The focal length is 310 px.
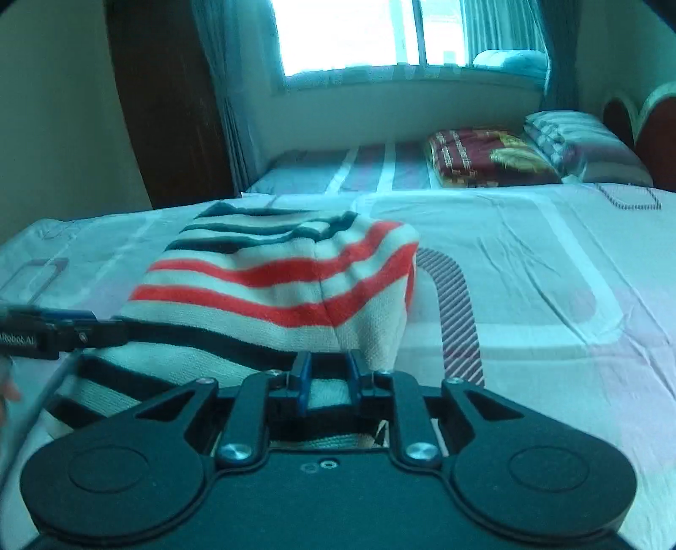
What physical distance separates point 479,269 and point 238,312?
0.650 feet

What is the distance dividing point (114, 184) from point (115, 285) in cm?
210.3

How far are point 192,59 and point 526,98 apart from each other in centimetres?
198.2

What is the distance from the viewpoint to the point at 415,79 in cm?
139.3

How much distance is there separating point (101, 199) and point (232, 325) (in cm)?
228.4

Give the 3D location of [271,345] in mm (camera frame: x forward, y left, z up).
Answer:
(151, 30, -27)

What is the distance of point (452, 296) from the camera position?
230mm

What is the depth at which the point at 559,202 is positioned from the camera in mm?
316

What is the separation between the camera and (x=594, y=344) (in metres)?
0.17

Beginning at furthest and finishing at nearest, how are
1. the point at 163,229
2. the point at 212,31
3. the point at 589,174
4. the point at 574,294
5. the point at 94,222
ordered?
the point at 212,31, the point at 589,174, the point at 94,222, the point at 163,229, the point at 574,294

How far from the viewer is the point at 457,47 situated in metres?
2.03

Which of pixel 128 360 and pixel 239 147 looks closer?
pixel 128 360

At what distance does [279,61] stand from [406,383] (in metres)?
1.95

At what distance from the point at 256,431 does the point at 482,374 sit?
0.15 metres

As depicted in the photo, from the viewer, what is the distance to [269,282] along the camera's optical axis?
0.632 ft

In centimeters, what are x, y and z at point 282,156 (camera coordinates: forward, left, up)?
(174.3, 29.9, 78.8)

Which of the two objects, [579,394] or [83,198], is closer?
[579,394]

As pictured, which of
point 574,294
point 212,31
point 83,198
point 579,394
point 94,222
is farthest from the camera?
point 83,198

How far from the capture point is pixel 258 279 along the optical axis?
0.637 ft

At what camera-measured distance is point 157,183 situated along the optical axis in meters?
2.00

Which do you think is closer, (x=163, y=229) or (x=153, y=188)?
(x=163, y=229)

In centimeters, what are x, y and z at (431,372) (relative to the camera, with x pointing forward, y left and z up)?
(18.2, -6.1, -5.1)

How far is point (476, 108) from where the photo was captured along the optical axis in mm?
1405
